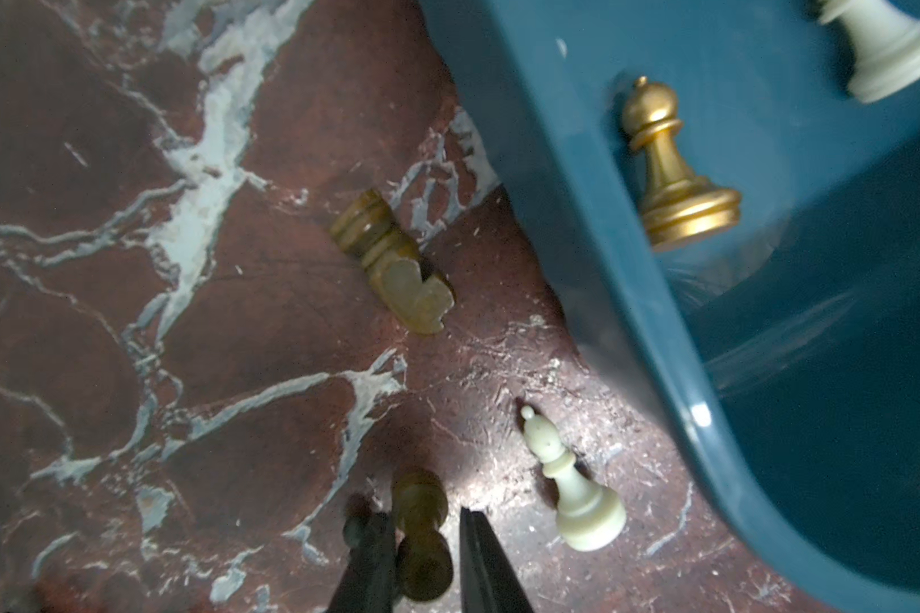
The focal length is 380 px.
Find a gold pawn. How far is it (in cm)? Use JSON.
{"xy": [686, 210], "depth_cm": 9.1}
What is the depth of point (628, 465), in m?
0.121
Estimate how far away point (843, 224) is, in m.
0.113
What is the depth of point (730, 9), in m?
0.105
